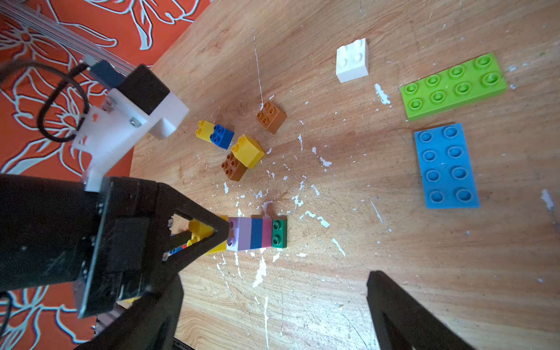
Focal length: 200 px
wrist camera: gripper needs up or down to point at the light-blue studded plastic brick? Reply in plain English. Up, in the camera frame.
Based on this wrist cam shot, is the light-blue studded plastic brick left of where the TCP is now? No.
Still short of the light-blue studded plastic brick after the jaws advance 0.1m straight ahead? No.
